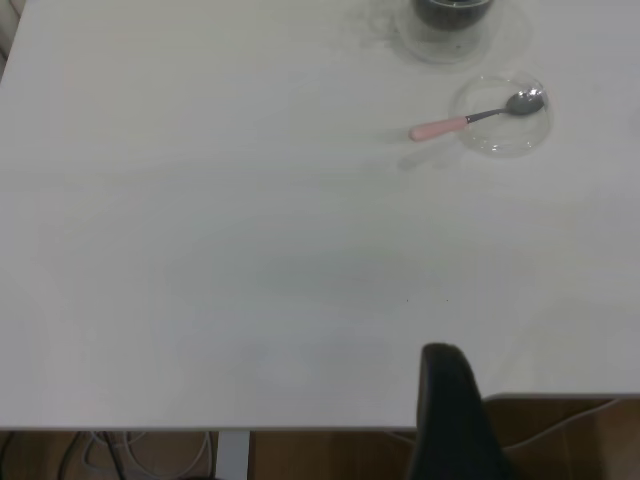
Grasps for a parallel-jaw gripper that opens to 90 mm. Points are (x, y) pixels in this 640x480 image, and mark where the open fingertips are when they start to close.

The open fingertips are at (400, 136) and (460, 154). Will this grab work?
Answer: Yes

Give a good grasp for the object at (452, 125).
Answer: [[394, 164], [479, 118]]

